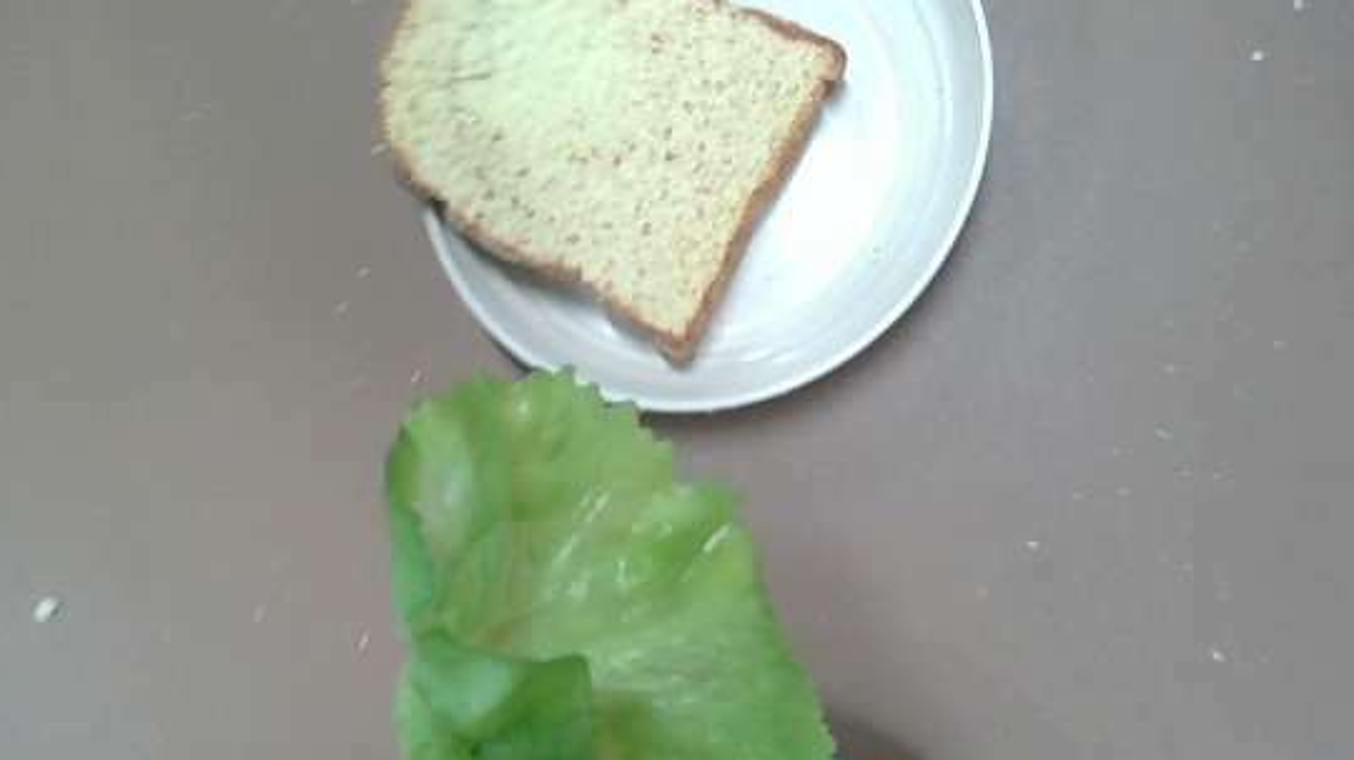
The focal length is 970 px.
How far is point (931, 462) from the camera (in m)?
0.34
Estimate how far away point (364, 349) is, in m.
0.39
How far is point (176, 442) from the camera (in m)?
0.41
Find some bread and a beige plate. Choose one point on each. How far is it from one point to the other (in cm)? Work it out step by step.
Bread: at (593, 114), depth ~ 33.0 cm
Beige plate: at (906, 201), depth ~ 32.6 cm
Gap in the image plane ~ 11.0 cm
Depth gap = 33.0 - 32.6 = 0.4 cm
Distance = sqrt(gap in the image plane**2 + depth gap**2) = sqrt(11.0**2 + 0.4**2) = 11.0 cm
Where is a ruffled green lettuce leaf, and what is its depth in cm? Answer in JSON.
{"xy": [582, 600], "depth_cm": 18.8}
